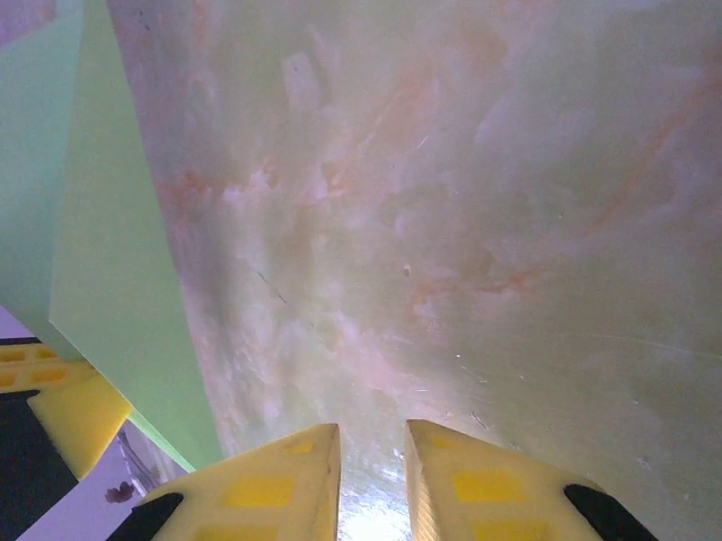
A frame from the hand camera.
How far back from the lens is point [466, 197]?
0.084 m, roughly.
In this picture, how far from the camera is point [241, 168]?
Estimated at 0.147 m.
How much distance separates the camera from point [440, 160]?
The camera is 0.086 m from point [440, 160].
